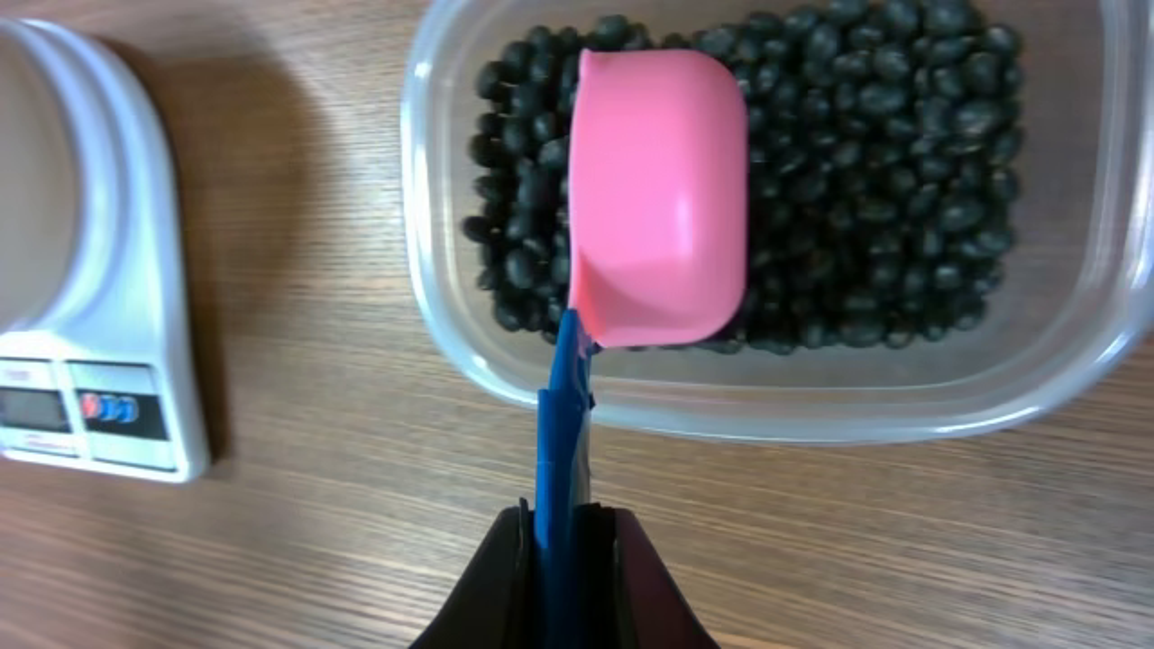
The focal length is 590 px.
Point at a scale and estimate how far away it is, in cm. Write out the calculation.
Location: (98, 381)
Opposite edges: (104, 49), (104, 471)
Span in the image = 471 − 49 = 422 px
Real span ≈ 20.5 cm
Distance = focal length × real span ÷ span in the image = 590 × 20.5 ÷ 422 = 28.7 cm
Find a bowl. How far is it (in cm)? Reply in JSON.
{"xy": [960, 386], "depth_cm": 12.2}
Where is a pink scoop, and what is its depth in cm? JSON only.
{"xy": [659, 159], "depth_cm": 12.1}
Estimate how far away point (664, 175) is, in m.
0.12
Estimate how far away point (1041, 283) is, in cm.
14.4
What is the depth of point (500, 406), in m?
0.23
